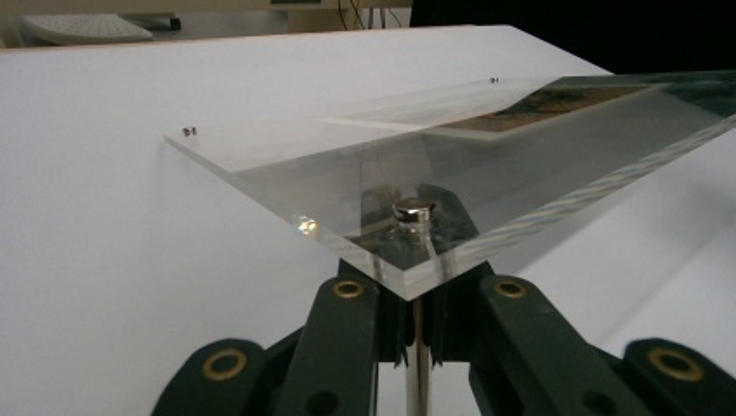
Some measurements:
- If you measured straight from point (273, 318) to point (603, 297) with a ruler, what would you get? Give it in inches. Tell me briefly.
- About 6.8 inches, straight-line.
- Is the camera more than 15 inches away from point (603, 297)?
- no
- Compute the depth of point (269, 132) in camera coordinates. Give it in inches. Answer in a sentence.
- That's 10.1 inches.
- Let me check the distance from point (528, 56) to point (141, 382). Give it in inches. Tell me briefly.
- About 21.8 inches.
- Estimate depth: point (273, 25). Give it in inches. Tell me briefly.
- 81.2 inches from the camera.
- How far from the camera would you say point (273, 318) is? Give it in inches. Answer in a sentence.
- It's roughly 6.4 inches from the lens.
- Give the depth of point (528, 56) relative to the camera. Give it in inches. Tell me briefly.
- 20.1 inches.
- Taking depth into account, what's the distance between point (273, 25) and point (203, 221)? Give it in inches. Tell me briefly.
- Just about 85.2 inches.
